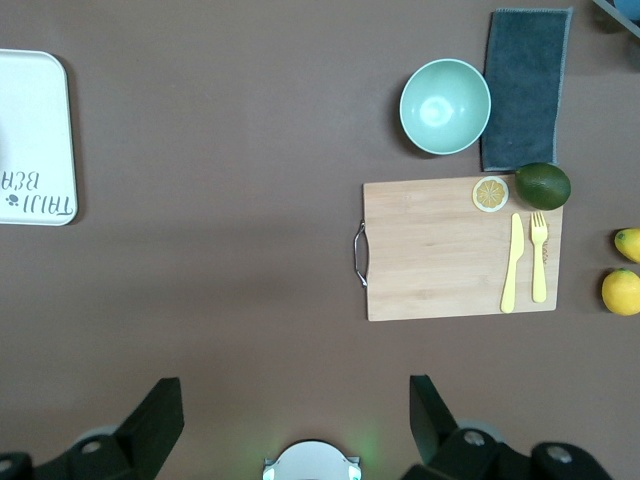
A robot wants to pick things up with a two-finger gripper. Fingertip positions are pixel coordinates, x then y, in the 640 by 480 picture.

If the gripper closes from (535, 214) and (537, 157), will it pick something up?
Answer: Yes

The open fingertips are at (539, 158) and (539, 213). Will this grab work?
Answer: Yes

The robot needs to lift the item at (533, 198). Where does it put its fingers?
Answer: [[532, 214], [544, 156]]

